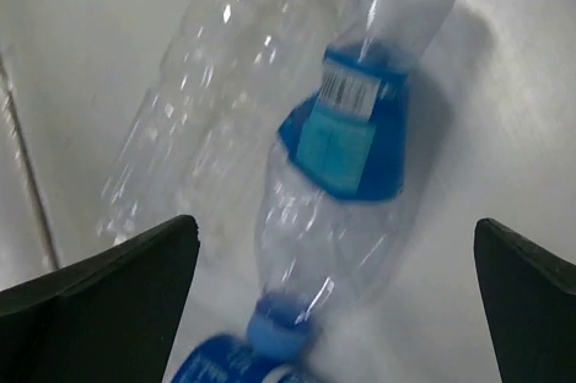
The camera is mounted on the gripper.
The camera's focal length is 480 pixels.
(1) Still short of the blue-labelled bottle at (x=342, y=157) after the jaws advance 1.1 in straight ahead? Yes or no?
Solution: yes
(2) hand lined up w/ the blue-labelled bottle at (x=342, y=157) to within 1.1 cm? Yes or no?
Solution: no
